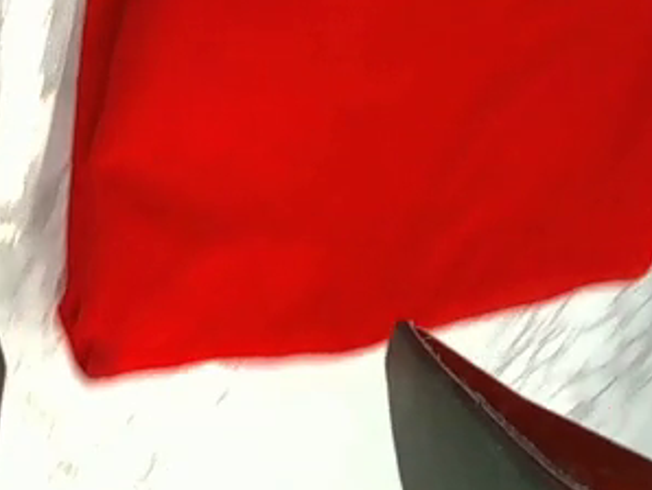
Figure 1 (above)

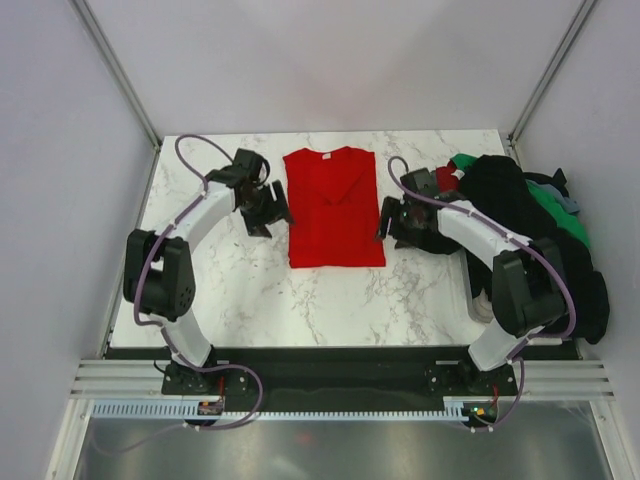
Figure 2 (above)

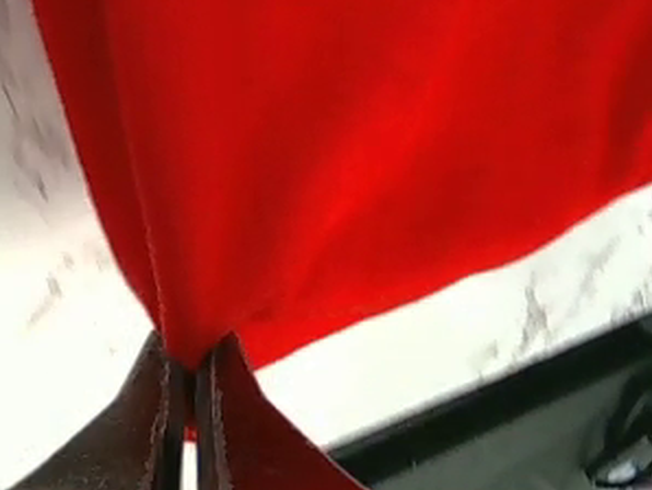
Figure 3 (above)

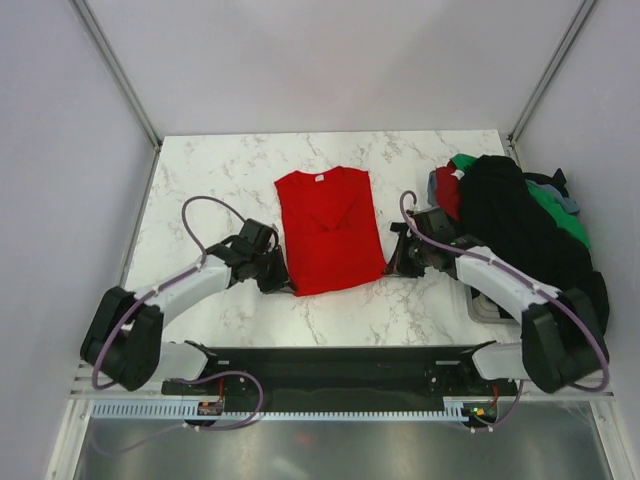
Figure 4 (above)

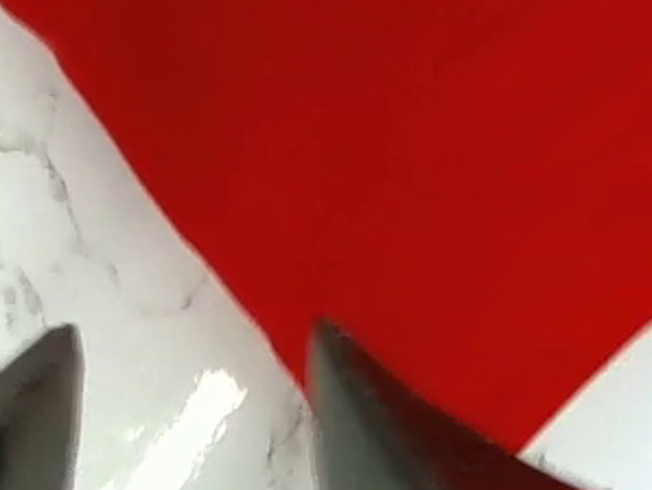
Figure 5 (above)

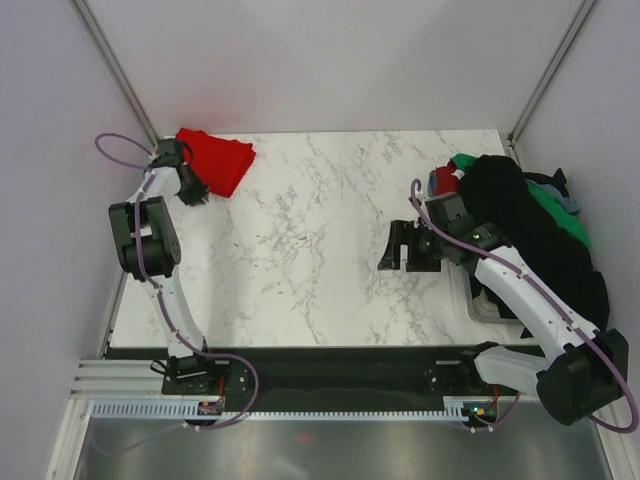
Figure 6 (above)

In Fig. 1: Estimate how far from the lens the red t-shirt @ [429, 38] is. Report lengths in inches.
~10.2 inches
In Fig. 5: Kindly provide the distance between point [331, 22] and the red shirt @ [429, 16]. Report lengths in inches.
~1.2 inches
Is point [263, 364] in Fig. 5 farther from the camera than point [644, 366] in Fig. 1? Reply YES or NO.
NO
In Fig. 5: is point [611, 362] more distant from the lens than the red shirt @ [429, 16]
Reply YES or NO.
YES
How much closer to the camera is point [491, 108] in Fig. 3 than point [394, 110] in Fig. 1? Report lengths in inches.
2.0 inches
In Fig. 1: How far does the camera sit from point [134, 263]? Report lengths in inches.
~9.8 inches
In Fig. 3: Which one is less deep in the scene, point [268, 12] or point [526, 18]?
Point [268, 12]
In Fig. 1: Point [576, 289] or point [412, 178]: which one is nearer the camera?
Point [412, 178]
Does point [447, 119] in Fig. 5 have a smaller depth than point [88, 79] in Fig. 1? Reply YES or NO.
NO
